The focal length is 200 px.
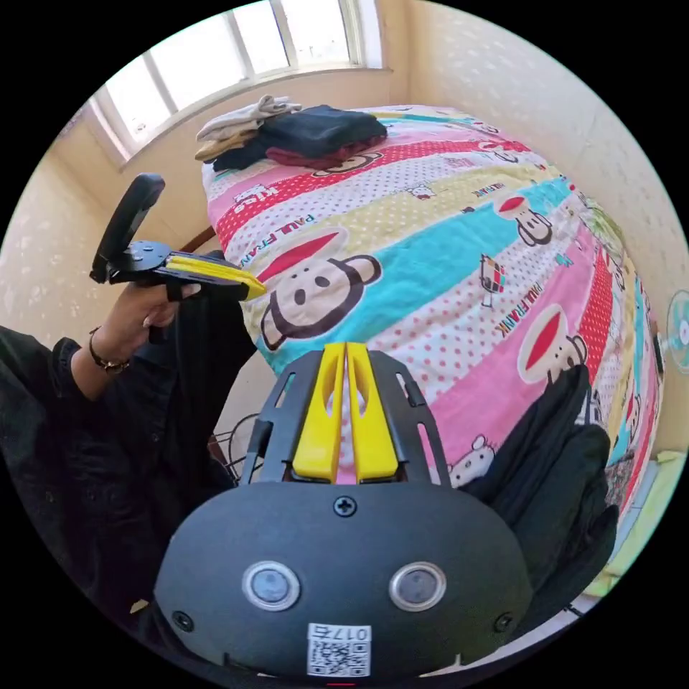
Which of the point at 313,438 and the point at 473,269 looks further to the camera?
the point at 473,269

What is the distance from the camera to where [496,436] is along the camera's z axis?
0.681 feet

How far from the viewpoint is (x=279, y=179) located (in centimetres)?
39.1

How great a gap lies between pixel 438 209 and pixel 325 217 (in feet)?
0.753

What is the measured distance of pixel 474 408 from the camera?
0.731ft

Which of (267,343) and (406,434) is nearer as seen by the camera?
(406,434)

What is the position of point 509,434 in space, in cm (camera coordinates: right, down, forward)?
(22.2, 11.0, 20.5)

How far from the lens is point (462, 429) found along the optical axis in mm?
216

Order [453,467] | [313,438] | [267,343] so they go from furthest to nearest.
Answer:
[267,343] → [453,467] → [313,438]

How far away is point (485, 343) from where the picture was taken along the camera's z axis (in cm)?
25.1

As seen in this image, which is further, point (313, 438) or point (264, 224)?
point (264, 224)

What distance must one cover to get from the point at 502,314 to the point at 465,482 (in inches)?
10.06

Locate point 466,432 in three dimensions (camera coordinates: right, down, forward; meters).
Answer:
(0.151, 0.099, 0.214)

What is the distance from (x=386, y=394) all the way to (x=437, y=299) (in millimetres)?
239

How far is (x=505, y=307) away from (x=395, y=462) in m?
0.341

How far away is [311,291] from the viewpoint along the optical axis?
284mm

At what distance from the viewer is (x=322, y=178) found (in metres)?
0.379

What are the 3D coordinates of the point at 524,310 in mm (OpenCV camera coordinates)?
(309, -74, 263)

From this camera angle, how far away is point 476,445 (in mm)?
207

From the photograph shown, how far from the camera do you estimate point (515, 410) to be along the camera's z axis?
0.707 ft

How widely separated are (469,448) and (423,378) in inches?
4.33

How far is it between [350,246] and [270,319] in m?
0.172

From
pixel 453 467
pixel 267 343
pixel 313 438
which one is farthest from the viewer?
pixel 267 343
